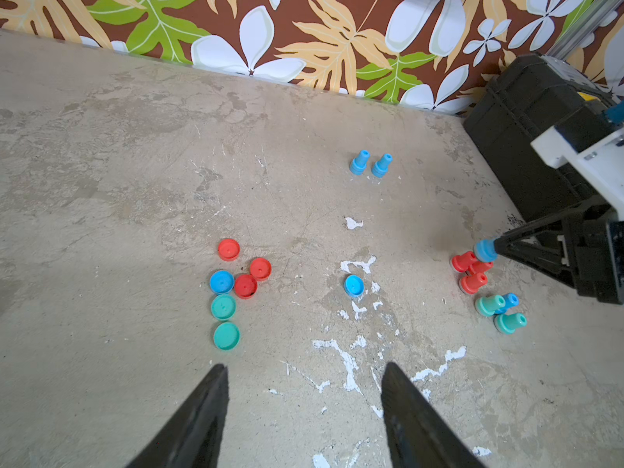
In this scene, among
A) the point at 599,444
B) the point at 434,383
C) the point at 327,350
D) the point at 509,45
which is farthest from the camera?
the point at 509,45

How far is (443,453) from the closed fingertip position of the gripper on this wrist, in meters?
0.048

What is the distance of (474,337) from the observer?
37.4cm

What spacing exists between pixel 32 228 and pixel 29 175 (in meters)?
0.070

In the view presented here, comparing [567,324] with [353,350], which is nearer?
[353,350]

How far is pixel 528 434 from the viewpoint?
12.91 inches

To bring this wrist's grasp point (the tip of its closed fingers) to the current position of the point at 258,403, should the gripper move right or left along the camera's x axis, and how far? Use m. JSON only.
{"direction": "left", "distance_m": 0.051}

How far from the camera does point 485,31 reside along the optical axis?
58.6 cm

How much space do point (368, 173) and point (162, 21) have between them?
441mm

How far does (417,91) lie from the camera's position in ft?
2.222

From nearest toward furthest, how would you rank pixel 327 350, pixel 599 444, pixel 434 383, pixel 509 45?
pixel 327 350 → pixel 434 383 → pixel 599 444 → pixel 509 45

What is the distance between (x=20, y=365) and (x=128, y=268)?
0.104 meters

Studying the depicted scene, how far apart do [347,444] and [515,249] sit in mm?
256

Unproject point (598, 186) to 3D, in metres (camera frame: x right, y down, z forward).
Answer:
(0.231, -0.036, 0.215)

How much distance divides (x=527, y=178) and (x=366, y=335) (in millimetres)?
493

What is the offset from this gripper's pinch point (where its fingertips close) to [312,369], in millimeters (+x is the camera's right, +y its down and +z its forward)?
(2, 89, 191)

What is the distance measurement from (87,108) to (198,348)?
0.356 meters

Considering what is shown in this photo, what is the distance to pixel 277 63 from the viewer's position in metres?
0.548

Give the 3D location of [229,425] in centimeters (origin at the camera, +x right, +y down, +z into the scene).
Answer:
(-7.6, 16.4, 24.1)

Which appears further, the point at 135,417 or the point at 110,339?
the point at 110,339

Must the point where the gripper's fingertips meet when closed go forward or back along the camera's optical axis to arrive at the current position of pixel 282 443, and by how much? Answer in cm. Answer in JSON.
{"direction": "forward", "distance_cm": 15.1}

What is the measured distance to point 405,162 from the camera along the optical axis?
0.534 meters

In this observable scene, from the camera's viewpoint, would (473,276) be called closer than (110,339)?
No

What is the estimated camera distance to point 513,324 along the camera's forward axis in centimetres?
37.5

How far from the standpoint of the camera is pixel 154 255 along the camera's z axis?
0.962 ft

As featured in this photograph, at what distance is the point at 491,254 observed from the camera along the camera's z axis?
30.8 cm

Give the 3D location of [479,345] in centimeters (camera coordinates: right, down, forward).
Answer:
(23.3, 14.5, 37.1)
